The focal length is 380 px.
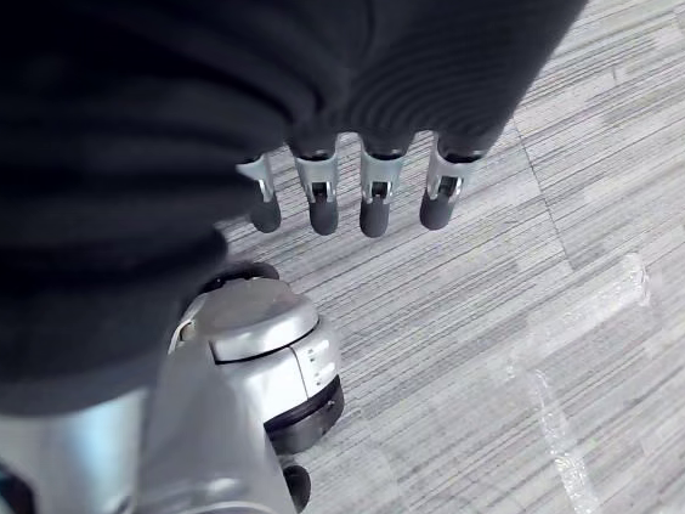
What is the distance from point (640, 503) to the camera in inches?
28.72

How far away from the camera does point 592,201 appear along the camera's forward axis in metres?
0.72

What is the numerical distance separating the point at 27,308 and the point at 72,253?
0.47 inches

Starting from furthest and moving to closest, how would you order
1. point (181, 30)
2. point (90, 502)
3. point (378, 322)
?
point (378, 322) > point (90, 502) > point (181, 30)

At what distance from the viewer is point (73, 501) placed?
11.0cm

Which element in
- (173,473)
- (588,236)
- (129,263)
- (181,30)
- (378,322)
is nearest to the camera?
(181,30)

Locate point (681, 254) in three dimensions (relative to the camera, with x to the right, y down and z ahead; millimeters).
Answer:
(662, -5, 768)

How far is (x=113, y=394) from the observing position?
83mm

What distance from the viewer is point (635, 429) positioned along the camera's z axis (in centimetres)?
73.1

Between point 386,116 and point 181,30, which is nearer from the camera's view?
point 181,30

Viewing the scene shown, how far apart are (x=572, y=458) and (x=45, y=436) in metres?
0.84

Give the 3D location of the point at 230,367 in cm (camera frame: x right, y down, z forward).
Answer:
(-7.5, 7.4, 25.4)

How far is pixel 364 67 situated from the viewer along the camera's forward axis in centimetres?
6.4

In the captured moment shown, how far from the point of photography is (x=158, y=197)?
0.06 meters

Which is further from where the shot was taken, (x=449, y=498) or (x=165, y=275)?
(x=449, y=498)

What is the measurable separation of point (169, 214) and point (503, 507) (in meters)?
0.79

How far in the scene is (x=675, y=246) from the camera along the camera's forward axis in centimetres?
76.6

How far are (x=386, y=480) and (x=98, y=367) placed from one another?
63.0 centimetres

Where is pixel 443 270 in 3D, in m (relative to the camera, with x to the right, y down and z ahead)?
(0.168, 0.022, 0.642)

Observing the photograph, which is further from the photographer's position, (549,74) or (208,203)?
(549,74)

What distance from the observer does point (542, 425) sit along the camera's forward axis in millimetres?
682

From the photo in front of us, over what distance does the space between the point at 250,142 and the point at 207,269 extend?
2.7 cm

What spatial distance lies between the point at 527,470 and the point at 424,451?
204 mm
